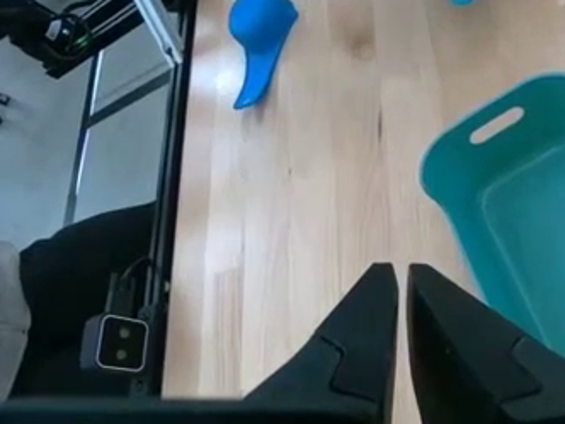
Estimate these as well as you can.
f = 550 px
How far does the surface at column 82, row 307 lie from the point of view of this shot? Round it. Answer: 80 cm.
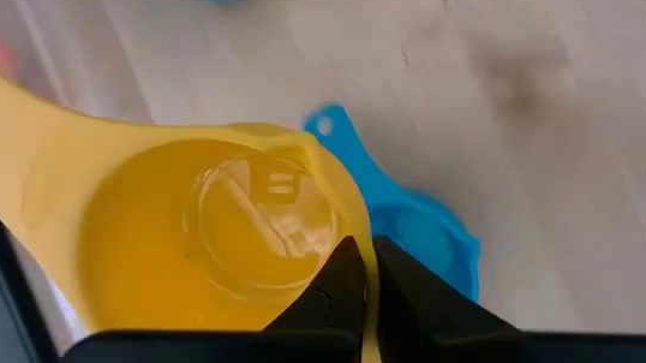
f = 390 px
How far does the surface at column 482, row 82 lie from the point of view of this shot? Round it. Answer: 23 cm.
